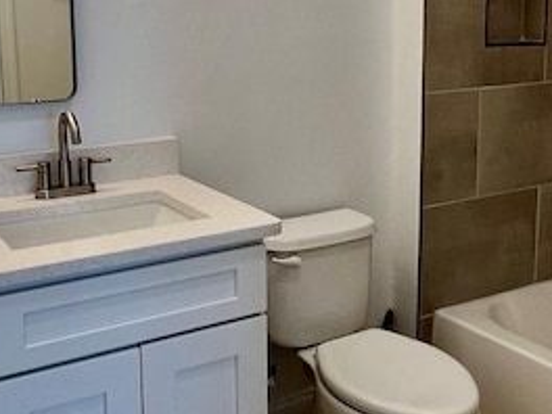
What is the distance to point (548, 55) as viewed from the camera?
2611mm

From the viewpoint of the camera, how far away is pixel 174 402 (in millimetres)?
1648

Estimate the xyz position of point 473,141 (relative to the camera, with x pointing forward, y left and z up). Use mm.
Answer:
(2517, -647, 220)

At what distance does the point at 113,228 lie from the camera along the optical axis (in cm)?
193

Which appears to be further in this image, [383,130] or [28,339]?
[383,130]

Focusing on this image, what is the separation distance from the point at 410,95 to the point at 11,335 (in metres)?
1.47

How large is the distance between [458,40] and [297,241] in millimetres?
858

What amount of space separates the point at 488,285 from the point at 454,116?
0.62 meters

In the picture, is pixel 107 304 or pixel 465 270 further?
pixel 465 270

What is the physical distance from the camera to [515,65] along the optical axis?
2.55 meters

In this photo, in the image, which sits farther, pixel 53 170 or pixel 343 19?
pixel 343 19

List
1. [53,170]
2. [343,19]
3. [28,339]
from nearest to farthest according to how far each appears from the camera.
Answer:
[28,339] < [53,170] < [343,19]

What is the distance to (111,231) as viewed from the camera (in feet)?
6.30

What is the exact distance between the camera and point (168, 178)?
2041mm

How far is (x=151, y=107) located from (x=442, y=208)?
102 centimetres

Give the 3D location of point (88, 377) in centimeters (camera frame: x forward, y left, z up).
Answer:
(153, 36, -33)

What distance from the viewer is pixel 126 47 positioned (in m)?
1.96

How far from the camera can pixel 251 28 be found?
2154 millimetres

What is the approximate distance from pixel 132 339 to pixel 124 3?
0.88m

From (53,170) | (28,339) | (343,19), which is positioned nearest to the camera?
(28,339)

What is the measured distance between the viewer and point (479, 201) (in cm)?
259

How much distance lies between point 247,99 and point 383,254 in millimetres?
756

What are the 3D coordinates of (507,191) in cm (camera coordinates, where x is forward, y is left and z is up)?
(264, -79, 6)
